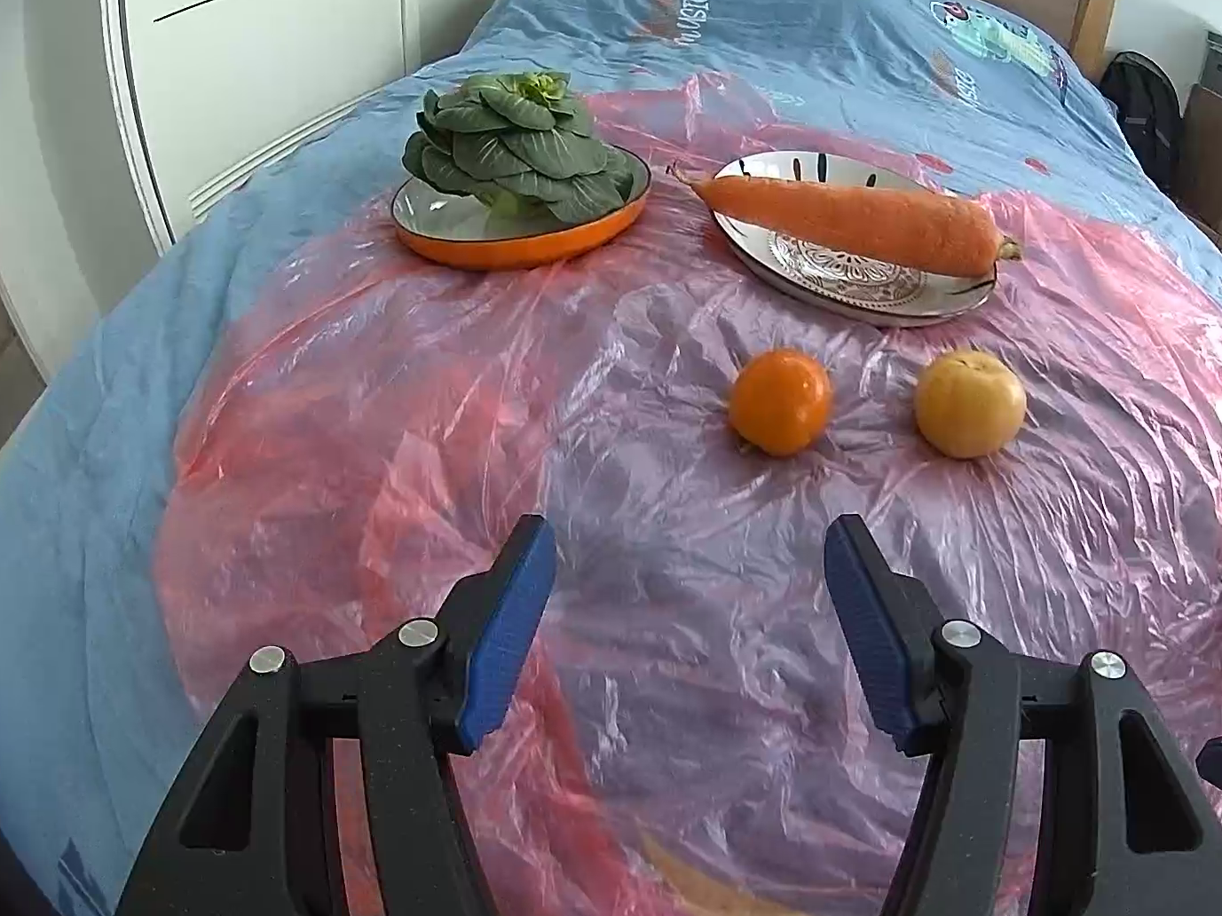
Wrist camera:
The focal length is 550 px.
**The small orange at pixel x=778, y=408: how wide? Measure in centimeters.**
3.8 cm

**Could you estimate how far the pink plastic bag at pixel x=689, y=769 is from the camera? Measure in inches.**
4.8 in

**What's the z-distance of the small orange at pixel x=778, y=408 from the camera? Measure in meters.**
0.200 m

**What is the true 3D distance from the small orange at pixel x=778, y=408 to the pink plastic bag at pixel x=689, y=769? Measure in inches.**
5.0 in

